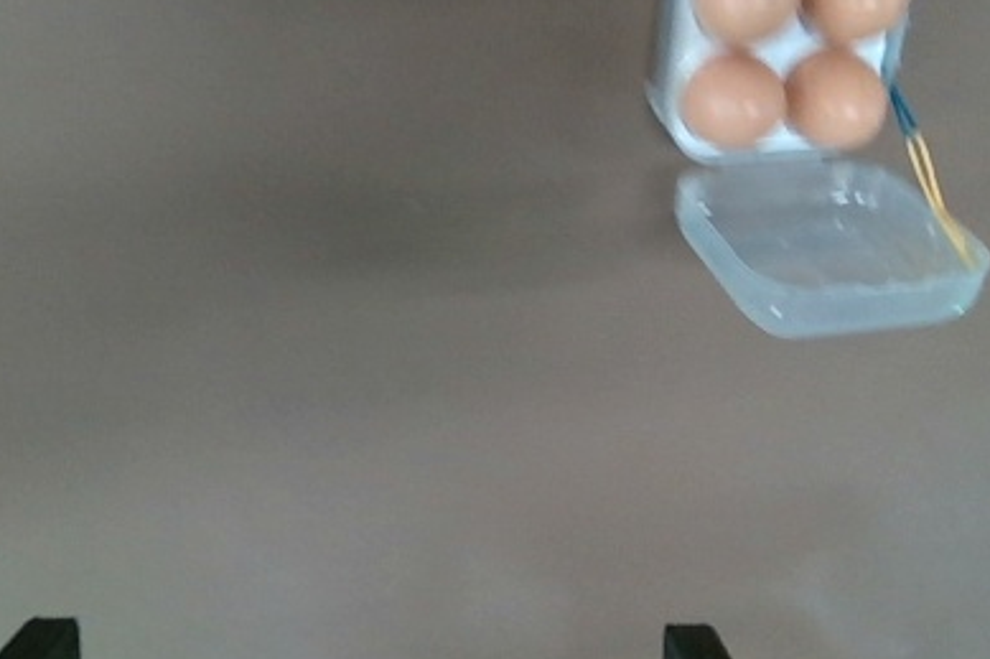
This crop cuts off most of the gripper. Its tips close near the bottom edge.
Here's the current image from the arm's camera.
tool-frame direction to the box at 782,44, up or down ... up
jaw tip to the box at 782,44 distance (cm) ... 32.8
